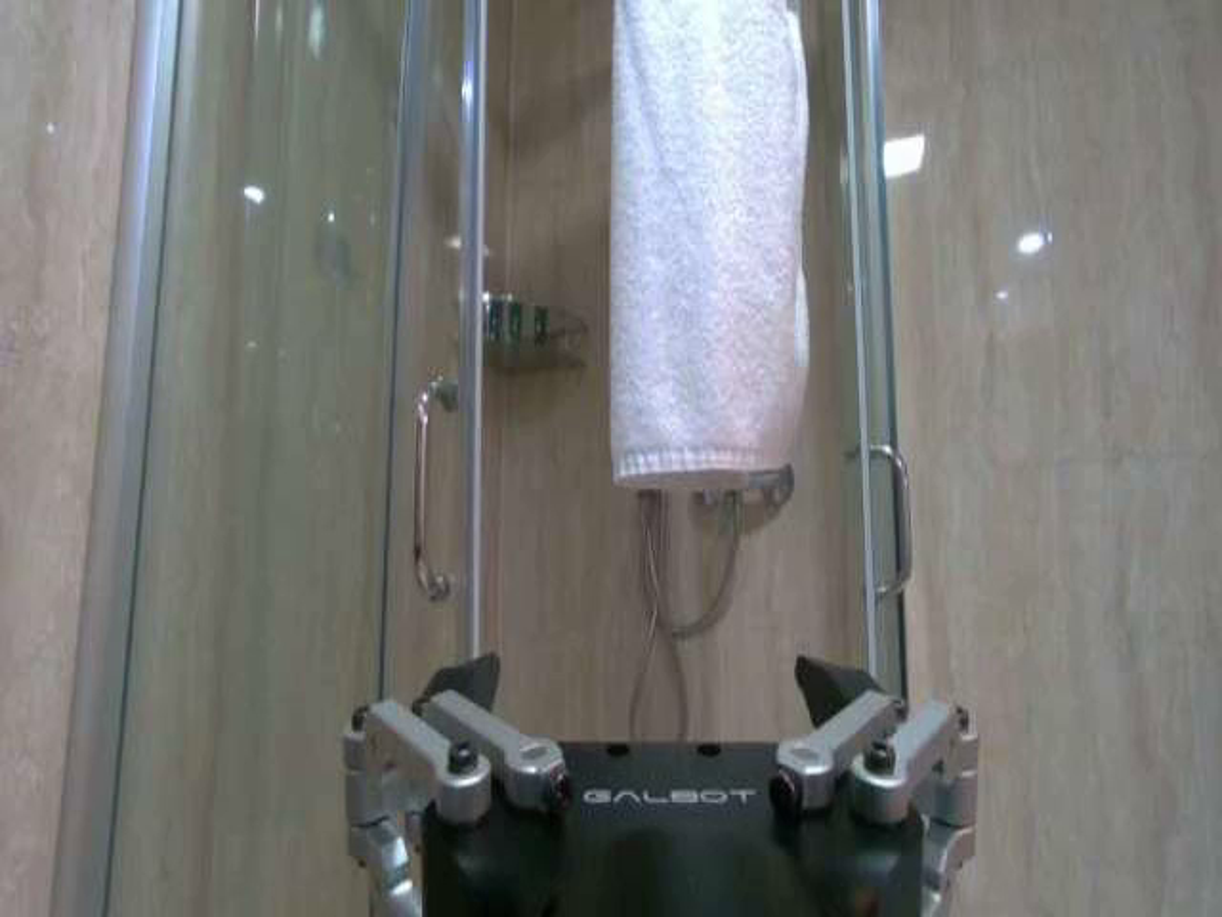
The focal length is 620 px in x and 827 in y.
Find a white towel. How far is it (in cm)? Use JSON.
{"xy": [711, 344], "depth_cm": 47.3}
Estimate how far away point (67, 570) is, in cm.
63.4
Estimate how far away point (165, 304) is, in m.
0.701
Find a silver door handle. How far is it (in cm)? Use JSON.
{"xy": [434, 583], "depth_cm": 54.1}
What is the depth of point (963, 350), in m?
1.130
